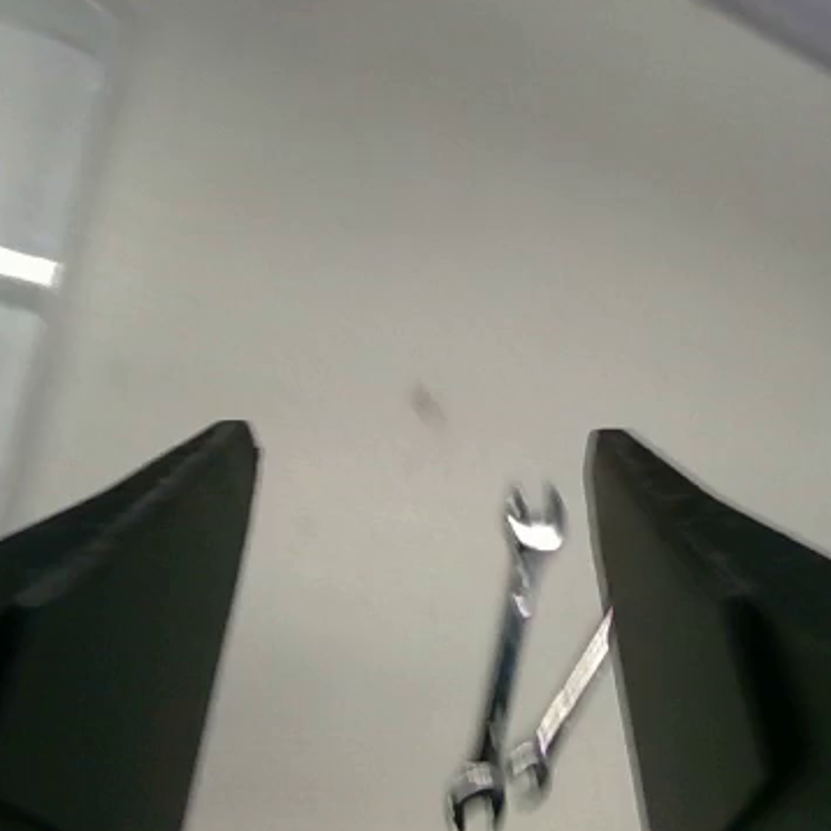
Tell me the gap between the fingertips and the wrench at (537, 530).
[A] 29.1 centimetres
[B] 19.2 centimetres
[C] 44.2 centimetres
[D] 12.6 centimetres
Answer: A
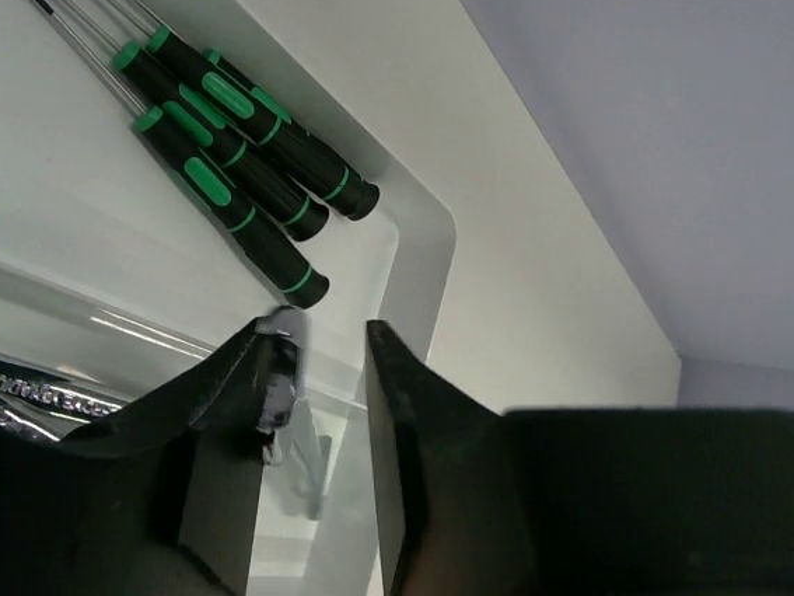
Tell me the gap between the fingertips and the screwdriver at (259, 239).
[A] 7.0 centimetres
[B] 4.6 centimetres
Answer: A
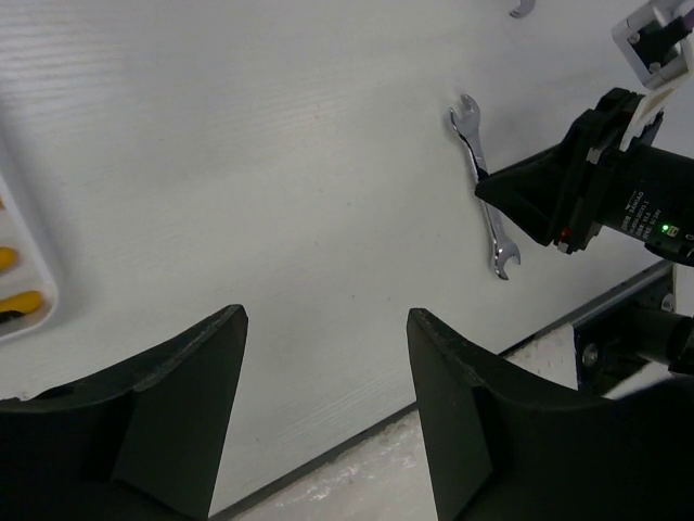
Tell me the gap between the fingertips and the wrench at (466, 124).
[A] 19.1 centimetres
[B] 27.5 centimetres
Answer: B
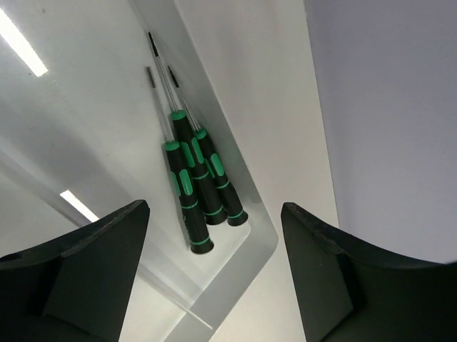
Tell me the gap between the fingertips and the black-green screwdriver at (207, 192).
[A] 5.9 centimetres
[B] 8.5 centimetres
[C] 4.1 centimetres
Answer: A
